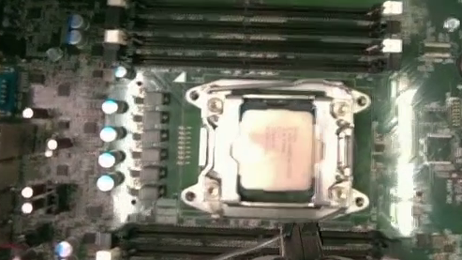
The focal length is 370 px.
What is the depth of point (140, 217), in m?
0.205
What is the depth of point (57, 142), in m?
0.197
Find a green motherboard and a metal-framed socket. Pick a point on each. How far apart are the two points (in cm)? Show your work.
Green motherboard: pixel (438, 145), depth ≈ 21.0 cm
Metal-framed socket: pixel (338, 145), depth ≈ 20.3 cm
Difference in the image plane ≈ 5.8 cm
Depth difference = 21.0 − 20.3 = 0.7 cm
Straight-line distance = √(difference in the image plane² + depth difference²) = √(5.8² + 0.7²) = 5.8 cm
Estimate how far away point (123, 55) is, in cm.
20.1
